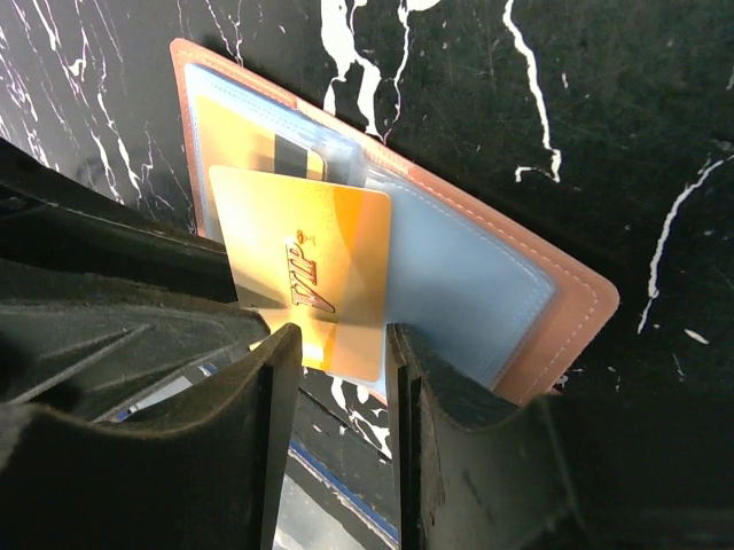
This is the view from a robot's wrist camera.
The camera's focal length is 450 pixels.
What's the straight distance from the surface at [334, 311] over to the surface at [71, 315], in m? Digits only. 0.076
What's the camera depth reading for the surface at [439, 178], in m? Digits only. 0.115
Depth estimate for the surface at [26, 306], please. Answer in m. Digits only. 0.112
